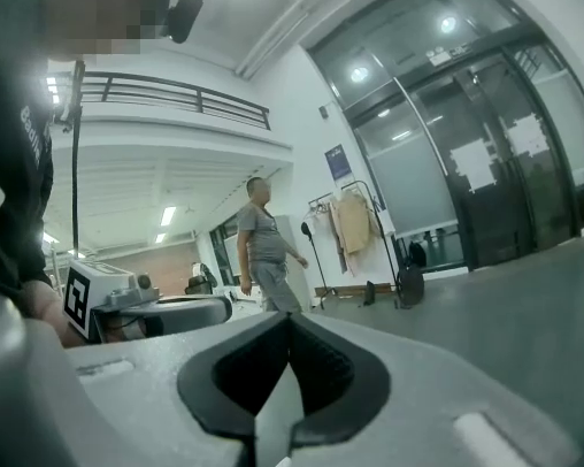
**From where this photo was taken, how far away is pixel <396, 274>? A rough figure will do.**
218 centimeters

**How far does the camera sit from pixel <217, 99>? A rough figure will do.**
236 centimeters

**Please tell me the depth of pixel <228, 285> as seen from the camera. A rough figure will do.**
629 centimeters

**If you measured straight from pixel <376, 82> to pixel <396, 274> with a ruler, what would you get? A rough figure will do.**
288 centimeters

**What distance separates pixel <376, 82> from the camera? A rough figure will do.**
197 centimeters

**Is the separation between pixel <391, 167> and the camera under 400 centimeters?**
Yes

